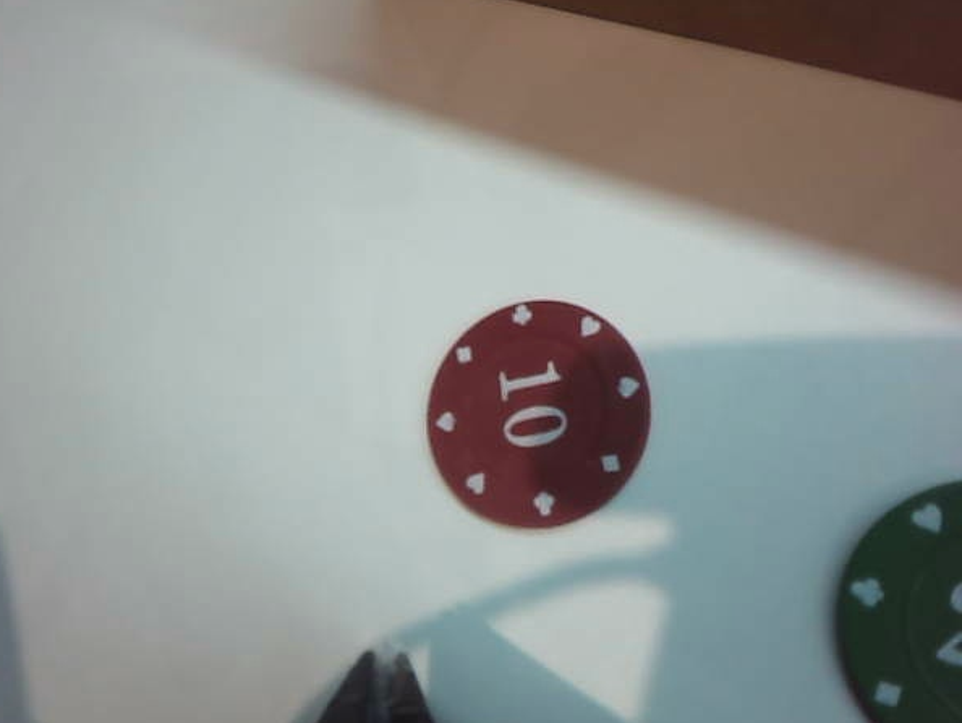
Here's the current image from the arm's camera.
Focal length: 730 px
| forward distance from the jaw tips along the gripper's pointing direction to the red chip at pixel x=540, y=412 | 40 mm |
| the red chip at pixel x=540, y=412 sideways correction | right: 23 mm |
